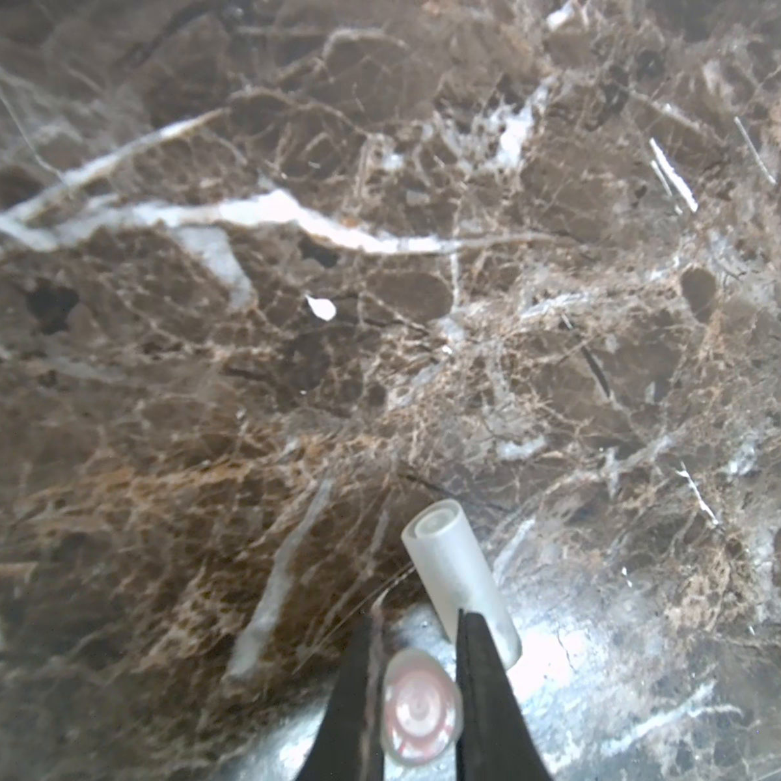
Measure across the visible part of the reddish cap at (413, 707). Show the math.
Real span ≈ 1.2 cm
Endpoints: (383, 707), (461, 707)
Span in pixels = 461 − 383 = 78 px
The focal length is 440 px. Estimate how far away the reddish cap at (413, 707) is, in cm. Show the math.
Distance = focal length × real span ÷ span in pixels = 440 × 1.2 ÷ 78 = 6.8 cm
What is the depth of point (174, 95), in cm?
8.9
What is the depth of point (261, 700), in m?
0.094
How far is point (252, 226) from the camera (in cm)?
9.4
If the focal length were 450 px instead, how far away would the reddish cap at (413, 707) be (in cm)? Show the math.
Distance = focal length × real span ÷ span in pixels = 450 × 1.2 ÷ 78 = 6.9 cm
